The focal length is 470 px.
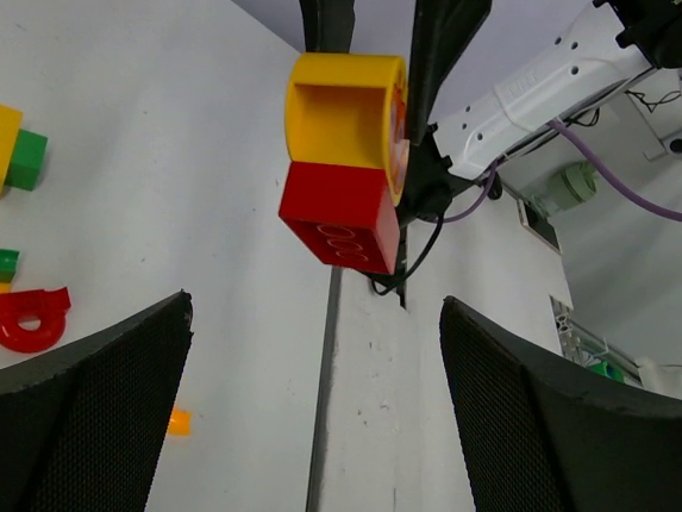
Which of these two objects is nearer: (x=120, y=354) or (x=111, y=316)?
(x=120, y=354)

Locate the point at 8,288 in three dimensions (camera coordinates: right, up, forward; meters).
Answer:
(-0.226, -0.022, 0.310)

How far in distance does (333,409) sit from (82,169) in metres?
0.312

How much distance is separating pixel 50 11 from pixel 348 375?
0.460m

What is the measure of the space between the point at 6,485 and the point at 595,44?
0.471 meters

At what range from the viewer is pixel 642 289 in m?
1.327

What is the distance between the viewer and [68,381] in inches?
3.18

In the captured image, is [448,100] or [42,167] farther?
[448,100]

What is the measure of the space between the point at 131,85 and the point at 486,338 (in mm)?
471

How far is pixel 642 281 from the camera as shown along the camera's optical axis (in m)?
1.300

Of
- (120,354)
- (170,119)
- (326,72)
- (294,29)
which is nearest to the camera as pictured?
(120,354)

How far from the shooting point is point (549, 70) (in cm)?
42.0

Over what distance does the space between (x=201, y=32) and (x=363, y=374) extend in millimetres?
454

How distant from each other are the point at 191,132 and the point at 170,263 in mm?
158

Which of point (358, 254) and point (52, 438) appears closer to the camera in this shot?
point (52, 438)

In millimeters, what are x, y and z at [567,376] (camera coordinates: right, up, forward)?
(41, -22, 84)

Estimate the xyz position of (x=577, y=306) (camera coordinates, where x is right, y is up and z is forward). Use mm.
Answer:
(723, -154, 1431)

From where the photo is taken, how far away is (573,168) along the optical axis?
3.281ft

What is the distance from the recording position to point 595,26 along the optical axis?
39.3 cm

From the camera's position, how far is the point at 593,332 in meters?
0.908

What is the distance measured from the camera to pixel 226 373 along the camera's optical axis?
396 mm

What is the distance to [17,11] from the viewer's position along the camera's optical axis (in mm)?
410

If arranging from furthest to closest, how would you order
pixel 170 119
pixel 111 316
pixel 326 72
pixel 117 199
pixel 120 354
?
pixel 170 119 → pixel 117 199 → pixel 111 316 → pixel 326 72 → pixel 120 354
